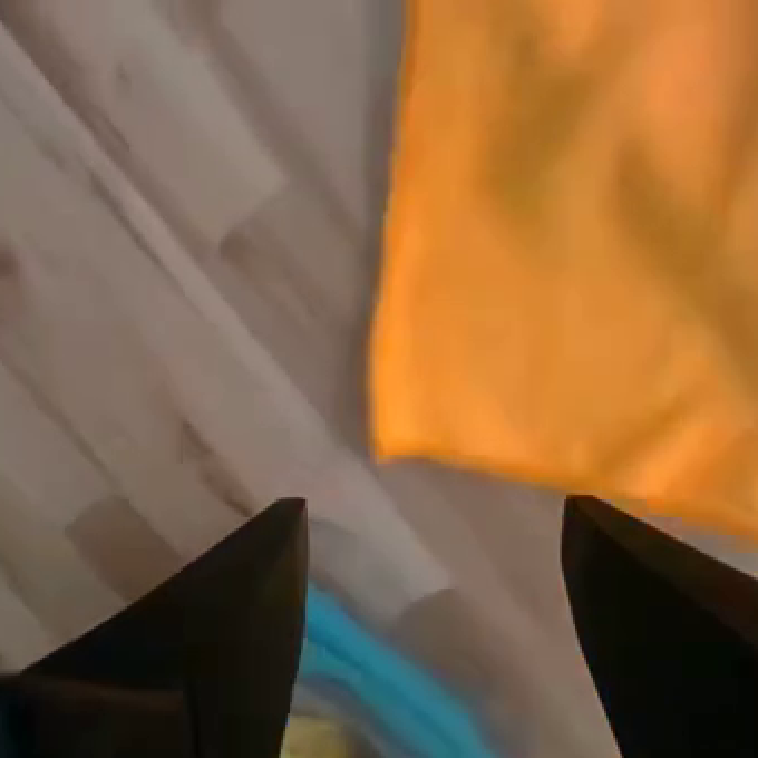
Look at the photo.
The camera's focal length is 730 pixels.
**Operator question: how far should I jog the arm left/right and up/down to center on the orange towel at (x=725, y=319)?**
Right: 9.1 cm, up: 0.5 cm.

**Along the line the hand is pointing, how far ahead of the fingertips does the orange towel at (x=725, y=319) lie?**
About 10.9 cm.

